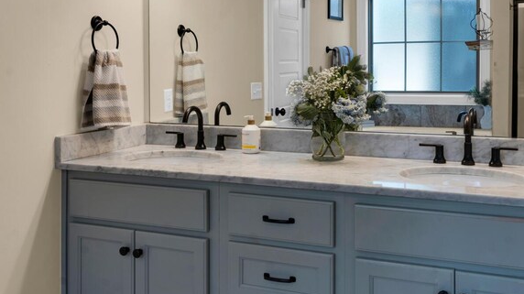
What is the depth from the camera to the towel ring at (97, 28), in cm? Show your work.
Edge pixels: (94, 15), (95, 52)
Physical size across the view ≈ 16.2 cm
Size in pixels = √((95 - 94)² + (52 - 15)²) = 37 px
Focal length ≈ 580 px
Distance from the camera = focal length × physical size / size in pixels = 580 × 16.2 / 37 = 253.9 cm
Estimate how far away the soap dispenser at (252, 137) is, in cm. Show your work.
Edge pixels: (251, 116), (250, 153)
Physical size across the view ≈ 16.5 cm
Size in pixels = √((251 - 250)² + (153 - 116)²) = 37 px
Distance from the camera = focal length × physical size / size in pixels = 580 × 16.5 / 37 = 258.6 cm
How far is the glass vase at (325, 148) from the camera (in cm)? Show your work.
Edge pixels: (311, 146), (344, 146)
Physical size across the view ≈ 13.7 cm
Size in pixels = 344 - 311 = 33 px
Distance from the camera = focal length × physical size / size in pixels = 580 × 13.7 / 33 = 240.8 cm
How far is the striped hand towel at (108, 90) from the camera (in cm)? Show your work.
Edge pixels: (104, 50), (104, 128)
Physical size across the view ≈ 34.0 cm
Size in pixels = 128 - 50 = 78 px
Distance from the camera = focal length × physical size / size in pixels = 580 × 34.0 / 78 = 252.8 cm
